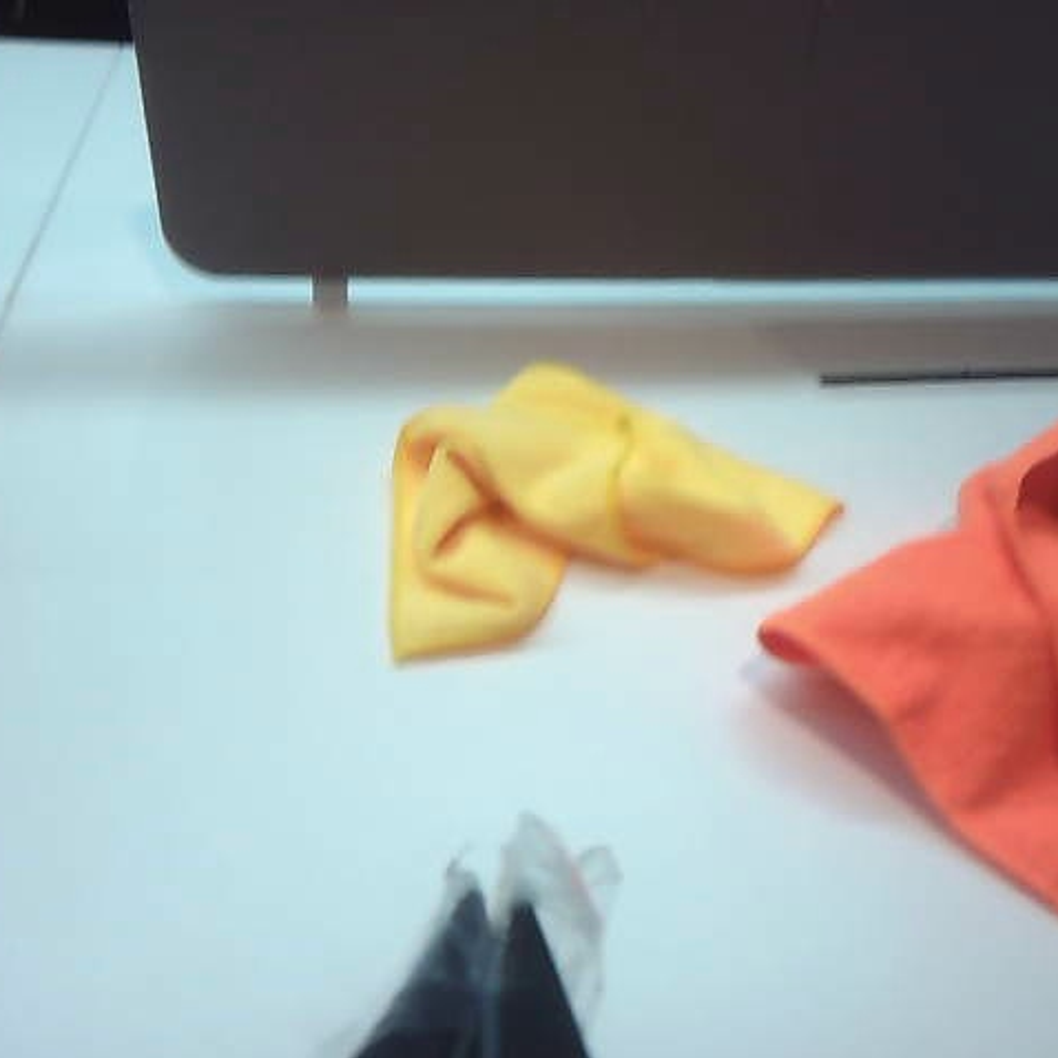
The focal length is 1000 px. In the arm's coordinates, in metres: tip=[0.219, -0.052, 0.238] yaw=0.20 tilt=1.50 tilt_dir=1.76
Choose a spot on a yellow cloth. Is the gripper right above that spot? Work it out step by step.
Yellow cloth: at (550, 474)
Going straight down, the gripper lands: below the image
Offset right in the image ≈ -0.002 m
Offset up in the image ≈ 0.375 m
Image right, in the arm's axes = (cos(yaw), sin(yaw)) = (cos(0.20), sin(0.20)) = (0.980, 0.199)
Image up, in the arm's axes = (-sin(yaw), cos(yaw)) = (-0.199, 0.980)
Move = offset right × image right + offset up × image up = -0.002 × (0.980, 0.199) + 0.375 × (-0.199, 0.980) = (-0.077, 0.367) m
Goal = tip + move = (0.219, -0.052) + (-0.077, 0.367) = (0.142, 0.315) m
Distance to move = √((-0.077)² + 0.367²) = 0.375 m
Lined up (within 0.02 m)? 0.375 ≥ 0.02, so no
